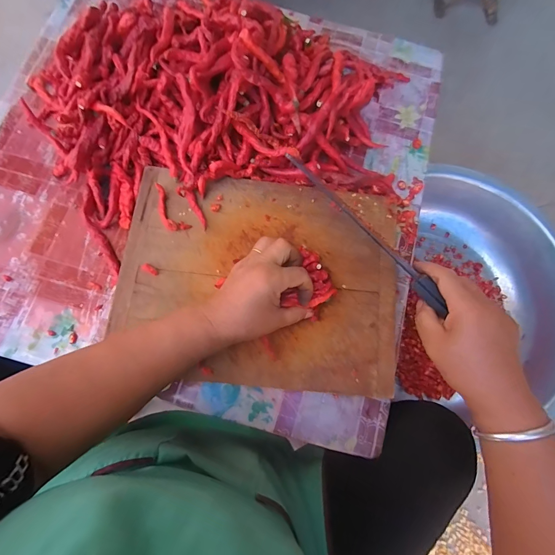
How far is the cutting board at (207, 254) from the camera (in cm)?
40.9
